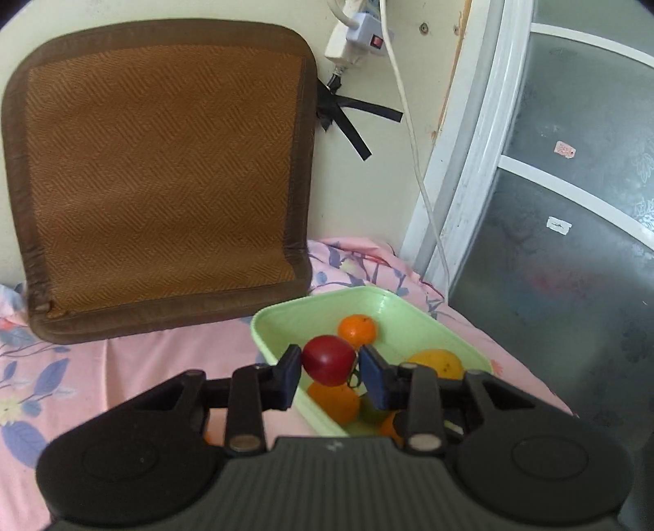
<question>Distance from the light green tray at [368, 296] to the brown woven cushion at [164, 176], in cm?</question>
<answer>approximately 26.4 cm</answer>
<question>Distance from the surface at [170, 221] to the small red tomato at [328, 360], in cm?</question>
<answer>approximately 27.0 cm</answer>
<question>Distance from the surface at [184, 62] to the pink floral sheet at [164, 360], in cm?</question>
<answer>approximately 29.7 cm</answer>
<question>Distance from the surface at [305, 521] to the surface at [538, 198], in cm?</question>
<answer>approximately 50.5 cm</answer>
